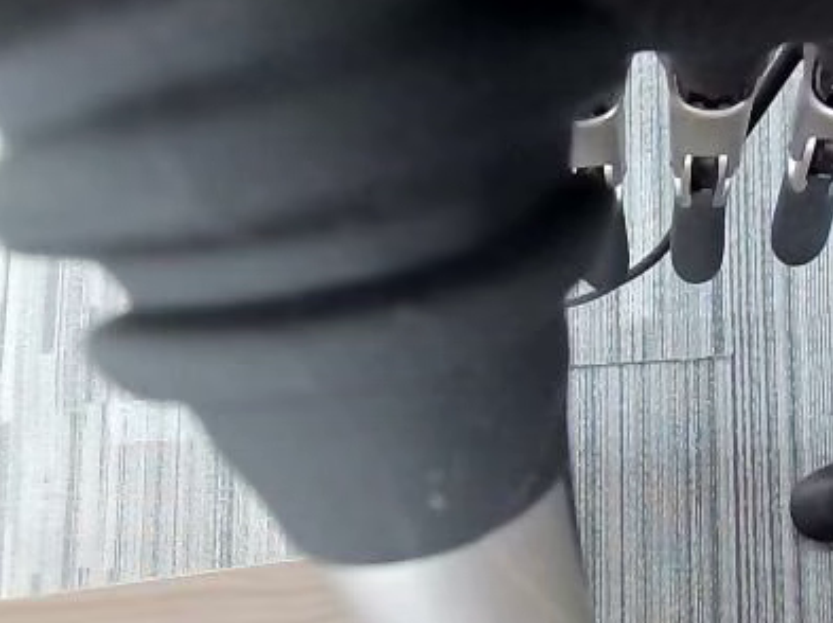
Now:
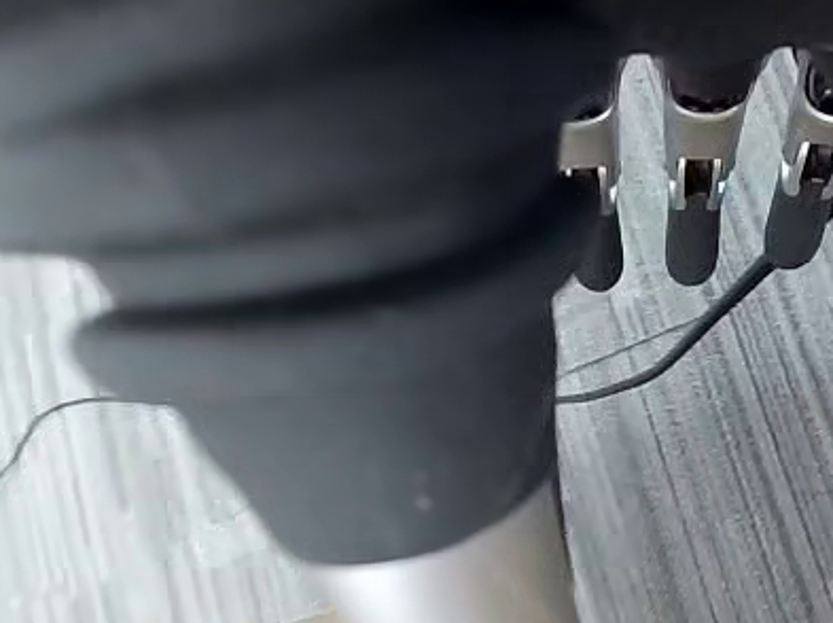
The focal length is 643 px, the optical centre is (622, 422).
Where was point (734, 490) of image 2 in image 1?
[681, 540]
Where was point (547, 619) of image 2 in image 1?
on the gripper
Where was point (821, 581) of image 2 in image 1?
out of view
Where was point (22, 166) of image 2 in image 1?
on the gripper
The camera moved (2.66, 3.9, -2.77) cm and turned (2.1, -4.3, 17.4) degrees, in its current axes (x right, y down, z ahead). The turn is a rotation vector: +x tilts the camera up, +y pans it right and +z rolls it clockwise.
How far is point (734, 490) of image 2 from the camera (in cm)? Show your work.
In image 1: (681, 540)
Lens distortion: small
Without the rotation = (681, 540) rotated by (-2.1, 4.3, -17.4) degrees = (767, 535)
Parallax in y = 535 - 490 = 45 px
Pixels from centre = 535 - 422 = 113 px
Depth = (focal length · move down - pixels from centre · move ahead) / parallax = (643 · 3.9 - 113 · (-2.77)) / 45 = (2507.7 - (-313.01)) / 45 = 2820.71 / 45 = 62.7 cm
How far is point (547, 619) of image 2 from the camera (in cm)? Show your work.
In image 1: it moves with the camera, so can't triangulate
Depth by eye ≈ 7.8 cm
